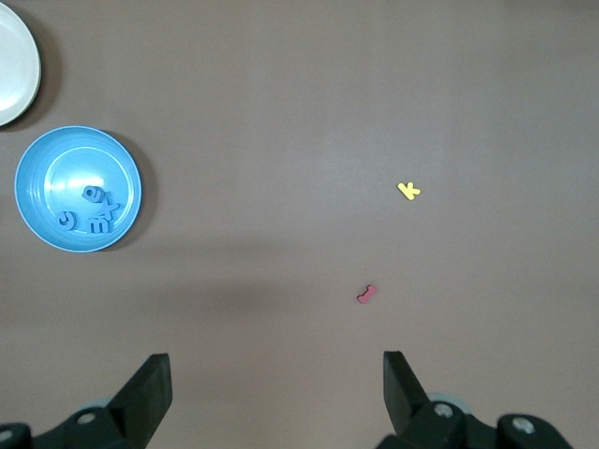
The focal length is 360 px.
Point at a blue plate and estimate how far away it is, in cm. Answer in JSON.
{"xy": [47, 159], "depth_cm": 57.5}
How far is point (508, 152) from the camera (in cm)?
58.9
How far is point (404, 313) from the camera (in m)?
0.605
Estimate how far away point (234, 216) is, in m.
0.593
